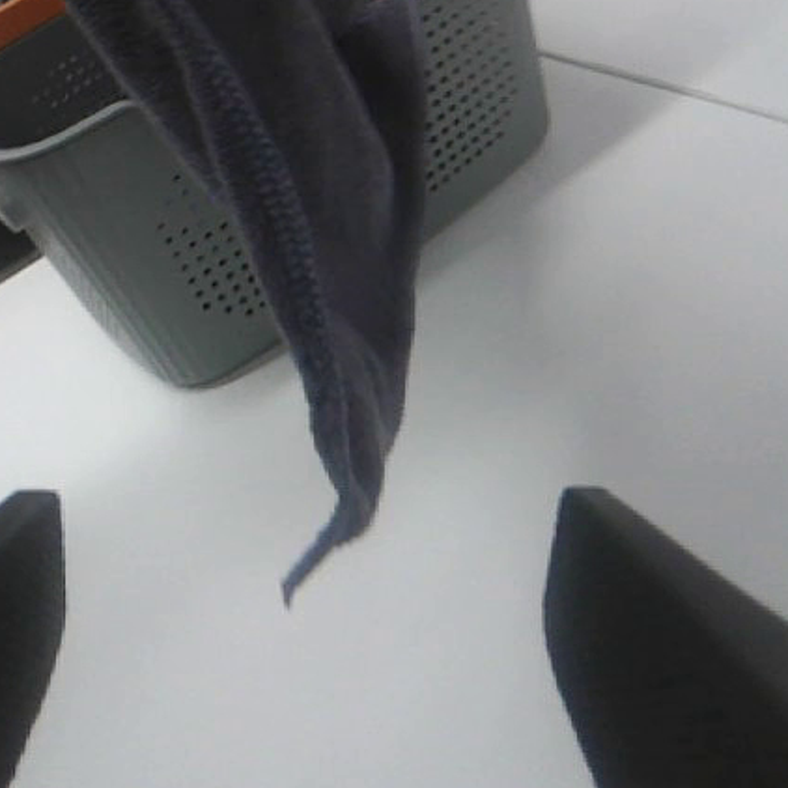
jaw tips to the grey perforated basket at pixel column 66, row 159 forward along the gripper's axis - 34 centimeters
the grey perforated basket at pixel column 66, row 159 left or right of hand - left
